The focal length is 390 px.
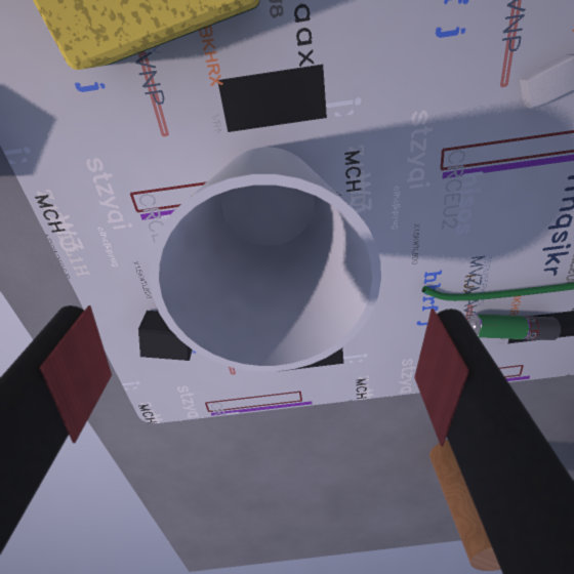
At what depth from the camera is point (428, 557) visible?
187.5 centimetres

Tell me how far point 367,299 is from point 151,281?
71 mm

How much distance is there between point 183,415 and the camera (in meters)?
0.281

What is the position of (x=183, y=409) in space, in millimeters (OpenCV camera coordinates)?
(-73, 87, 278)

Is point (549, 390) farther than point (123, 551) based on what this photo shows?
No

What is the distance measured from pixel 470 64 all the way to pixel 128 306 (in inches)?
8.35

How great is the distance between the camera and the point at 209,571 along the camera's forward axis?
6.150 ft

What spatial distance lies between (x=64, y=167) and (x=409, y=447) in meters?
0.304

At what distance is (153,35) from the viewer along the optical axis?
13.2 cm

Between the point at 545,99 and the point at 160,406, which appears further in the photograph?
the point at 160,406

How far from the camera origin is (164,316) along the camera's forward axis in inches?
5.20

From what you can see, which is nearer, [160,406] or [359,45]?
[359,45]

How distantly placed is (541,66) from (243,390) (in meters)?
0.240

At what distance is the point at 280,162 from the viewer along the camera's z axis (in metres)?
0.134

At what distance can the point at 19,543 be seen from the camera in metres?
1.672

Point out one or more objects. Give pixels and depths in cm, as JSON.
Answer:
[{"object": "block", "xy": [160, 339], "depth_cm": 21.7}, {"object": "battery", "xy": [516, 327], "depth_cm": 23.1}, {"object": "cylinder", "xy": [462, 509], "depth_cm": 26.9}, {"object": "cup", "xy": [264, 265], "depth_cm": 19.3}, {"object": "plug", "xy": [548, 82], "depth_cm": 16.6}]

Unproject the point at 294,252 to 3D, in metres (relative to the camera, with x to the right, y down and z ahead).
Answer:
(0.004, -0.017, 0.195)

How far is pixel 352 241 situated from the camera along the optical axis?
141 mm
